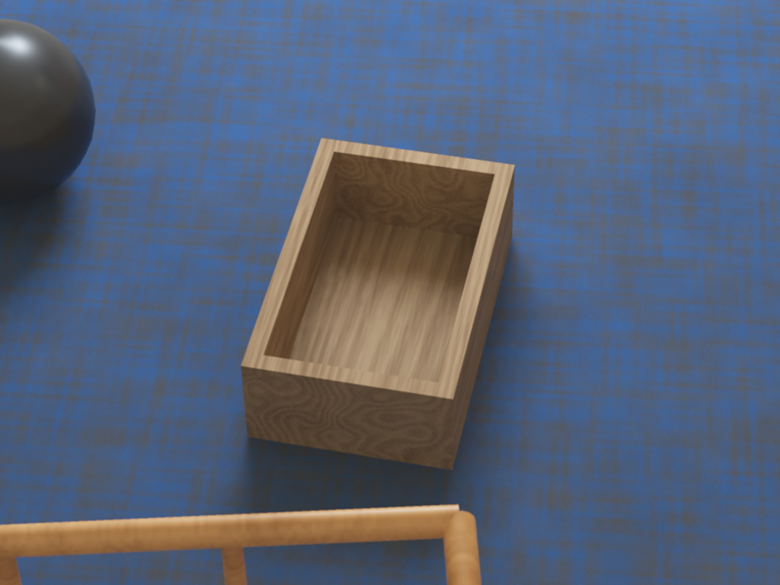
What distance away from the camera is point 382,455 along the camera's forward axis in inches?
28.68

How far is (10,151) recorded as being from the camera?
772 millimetres

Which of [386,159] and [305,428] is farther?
[386,159]

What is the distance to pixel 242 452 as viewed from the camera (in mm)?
732

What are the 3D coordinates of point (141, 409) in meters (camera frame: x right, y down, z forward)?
(-0.083, 0.039, 0.746)

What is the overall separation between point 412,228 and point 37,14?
0.643 feet

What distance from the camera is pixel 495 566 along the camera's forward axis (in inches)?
27.52

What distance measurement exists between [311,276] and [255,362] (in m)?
0.070

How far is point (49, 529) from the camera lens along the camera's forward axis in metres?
0.467

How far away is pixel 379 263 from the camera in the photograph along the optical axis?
0.787 meters

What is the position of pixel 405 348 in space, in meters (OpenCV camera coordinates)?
(0.005, 0.019, 0.759)

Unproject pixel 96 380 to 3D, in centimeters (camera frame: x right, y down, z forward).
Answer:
(-10.0, 3.0, 75.5)

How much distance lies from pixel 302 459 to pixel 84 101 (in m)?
0.157

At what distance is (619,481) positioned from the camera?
28.41 inches

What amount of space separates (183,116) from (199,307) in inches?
3.95

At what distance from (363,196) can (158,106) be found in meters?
0.105

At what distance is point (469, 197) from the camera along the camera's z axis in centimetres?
78.2

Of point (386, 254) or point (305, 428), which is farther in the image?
point (386, 254)

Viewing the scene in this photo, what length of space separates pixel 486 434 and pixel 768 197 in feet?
0.505

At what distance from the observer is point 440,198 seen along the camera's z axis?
78.5cm
